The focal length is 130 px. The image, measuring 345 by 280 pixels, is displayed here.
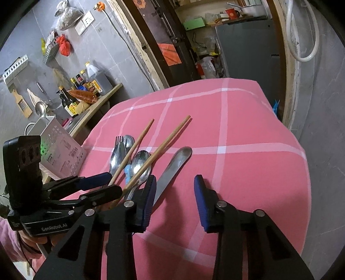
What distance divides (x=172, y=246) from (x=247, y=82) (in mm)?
279

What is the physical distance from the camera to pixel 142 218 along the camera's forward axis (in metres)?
0.07

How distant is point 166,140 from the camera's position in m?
0.17

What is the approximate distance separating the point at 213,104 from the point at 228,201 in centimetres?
13.1

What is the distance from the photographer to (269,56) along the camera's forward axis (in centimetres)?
55.9

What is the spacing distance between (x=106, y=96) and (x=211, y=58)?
1210 millimetres

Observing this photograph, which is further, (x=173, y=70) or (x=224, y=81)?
(x=173, y=70)

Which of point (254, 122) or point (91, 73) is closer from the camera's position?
point (254, 122)

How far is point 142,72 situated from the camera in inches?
24.30

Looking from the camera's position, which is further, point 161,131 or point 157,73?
point 157,73

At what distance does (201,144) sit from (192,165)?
1.08 inches

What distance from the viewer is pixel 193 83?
0.25 meters

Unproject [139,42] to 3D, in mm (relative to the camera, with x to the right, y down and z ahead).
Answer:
(-166, -499, 488)

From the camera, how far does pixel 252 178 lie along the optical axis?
9.7 centimetres

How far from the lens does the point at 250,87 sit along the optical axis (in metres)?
0.18

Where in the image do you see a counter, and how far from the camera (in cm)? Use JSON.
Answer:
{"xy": [97, 103], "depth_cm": 62.9}

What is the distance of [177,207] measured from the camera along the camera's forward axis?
114 mm

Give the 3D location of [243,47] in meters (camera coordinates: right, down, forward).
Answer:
(0.449, -0.628, 0.591)
